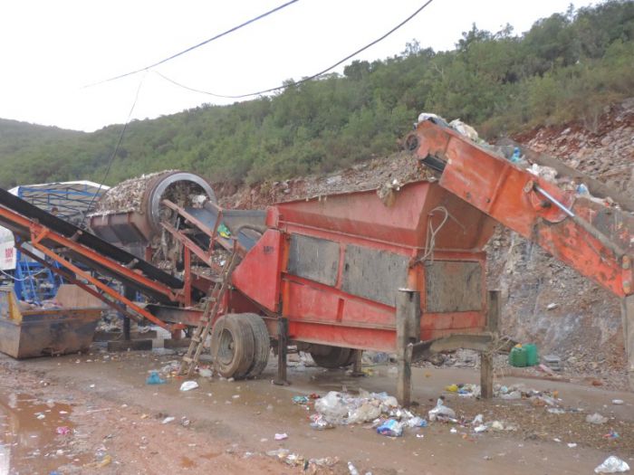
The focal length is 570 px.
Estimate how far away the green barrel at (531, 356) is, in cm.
821.9
